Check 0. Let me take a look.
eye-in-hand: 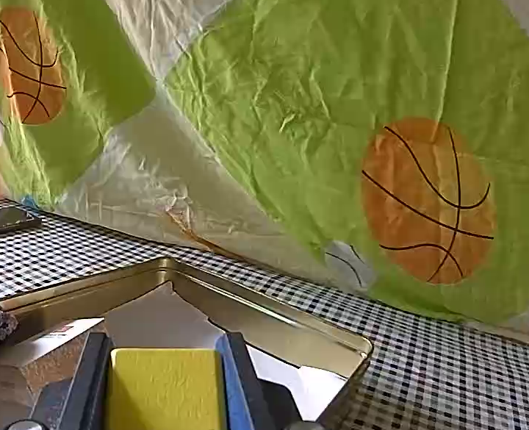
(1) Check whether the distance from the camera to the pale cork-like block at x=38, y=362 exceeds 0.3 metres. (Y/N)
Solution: N
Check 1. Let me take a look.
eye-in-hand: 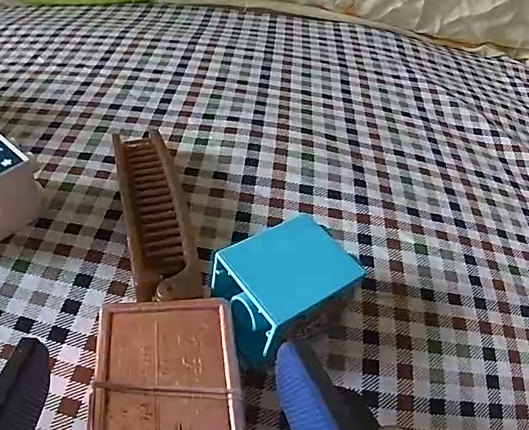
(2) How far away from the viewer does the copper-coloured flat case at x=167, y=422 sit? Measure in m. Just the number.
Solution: 0.108
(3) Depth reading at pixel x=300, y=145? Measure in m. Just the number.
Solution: 0.233
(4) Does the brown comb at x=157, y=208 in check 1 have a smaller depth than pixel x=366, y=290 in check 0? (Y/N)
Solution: Y
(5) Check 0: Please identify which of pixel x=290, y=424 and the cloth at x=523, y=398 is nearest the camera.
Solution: pixel x=290, y=424
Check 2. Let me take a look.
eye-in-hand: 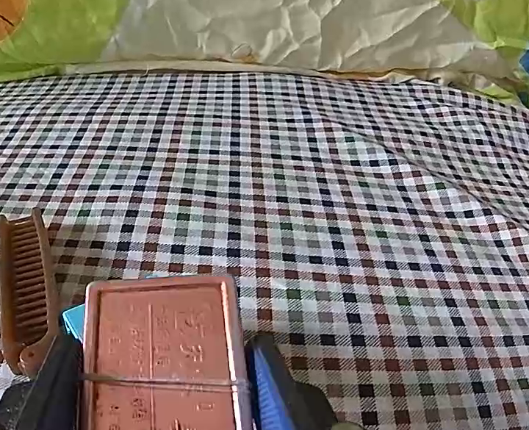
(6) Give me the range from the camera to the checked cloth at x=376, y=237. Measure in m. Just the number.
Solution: 0.241
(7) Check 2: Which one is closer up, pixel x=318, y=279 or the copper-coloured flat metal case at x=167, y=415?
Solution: copper-coloured flat metal case at x=167, y=415
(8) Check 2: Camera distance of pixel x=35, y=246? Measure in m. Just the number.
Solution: 0.188
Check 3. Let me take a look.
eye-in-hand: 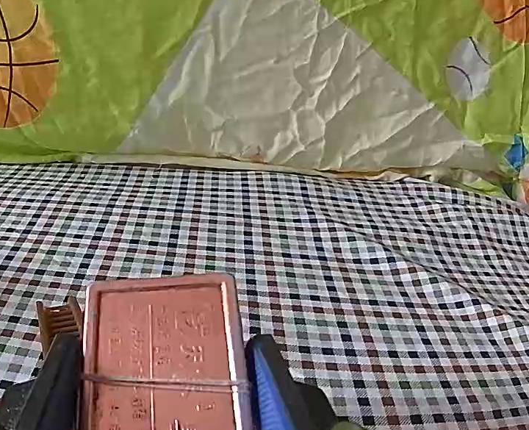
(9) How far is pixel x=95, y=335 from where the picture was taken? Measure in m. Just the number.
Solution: 0.107
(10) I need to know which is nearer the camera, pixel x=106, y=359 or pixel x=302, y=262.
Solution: pixel x=106, y=359
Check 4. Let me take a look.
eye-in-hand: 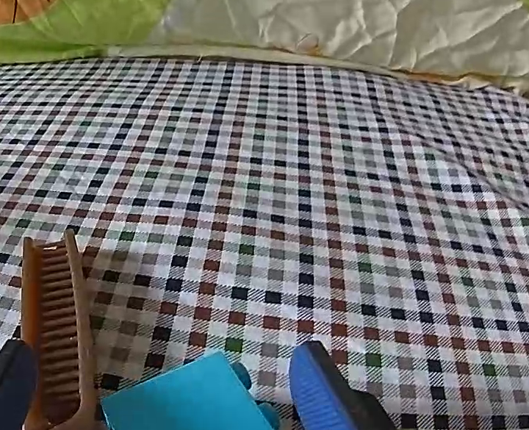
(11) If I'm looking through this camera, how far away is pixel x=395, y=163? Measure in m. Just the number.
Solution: 0.266
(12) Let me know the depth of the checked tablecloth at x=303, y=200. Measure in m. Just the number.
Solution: 0.232
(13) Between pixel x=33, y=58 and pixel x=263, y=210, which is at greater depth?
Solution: pixel x=33, y=58
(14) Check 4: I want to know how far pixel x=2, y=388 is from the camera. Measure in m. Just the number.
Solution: 0.079
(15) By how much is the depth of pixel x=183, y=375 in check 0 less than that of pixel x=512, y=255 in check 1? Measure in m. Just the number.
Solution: 0.103
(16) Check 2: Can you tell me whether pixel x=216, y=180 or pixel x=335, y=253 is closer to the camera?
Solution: pixel x=335, y=253
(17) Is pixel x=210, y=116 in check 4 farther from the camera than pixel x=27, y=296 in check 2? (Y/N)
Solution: Y
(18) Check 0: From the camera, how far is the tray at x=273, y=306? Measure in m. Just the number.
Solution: 0.341
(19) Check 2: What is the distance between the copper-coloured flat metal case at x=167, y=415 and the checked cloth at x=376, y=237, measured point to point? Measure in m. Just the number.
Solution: 0.170
